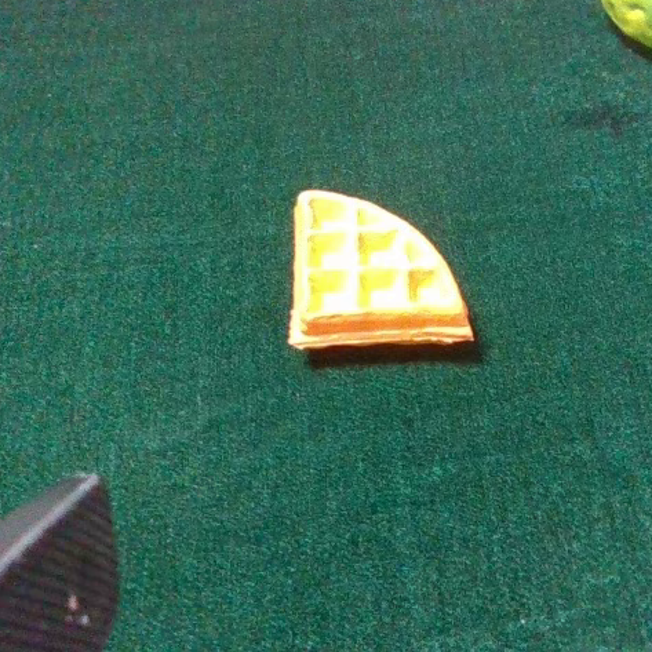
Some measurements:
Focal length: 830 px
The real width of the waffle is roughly 3 in.
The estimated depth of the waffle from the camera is 16 in.
